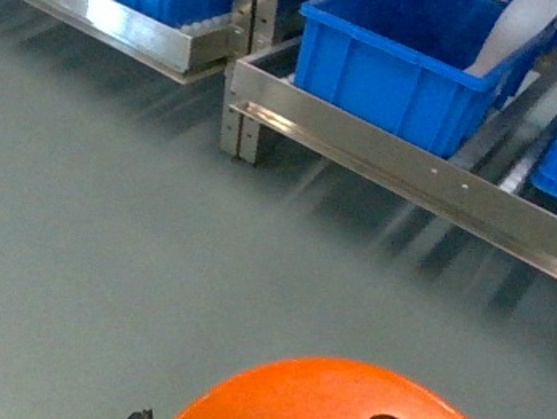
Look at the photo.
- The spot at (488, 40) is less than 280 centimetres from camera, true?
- Yes.
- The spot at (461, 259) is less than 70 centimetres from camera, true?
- No.
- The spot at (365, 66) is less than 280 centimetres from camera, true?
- Yes.
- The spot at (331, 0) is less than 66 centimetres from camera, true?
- No.
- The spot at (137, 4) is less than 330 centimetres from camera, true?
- Yes.
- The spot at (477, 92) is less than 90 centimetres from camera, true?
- No.
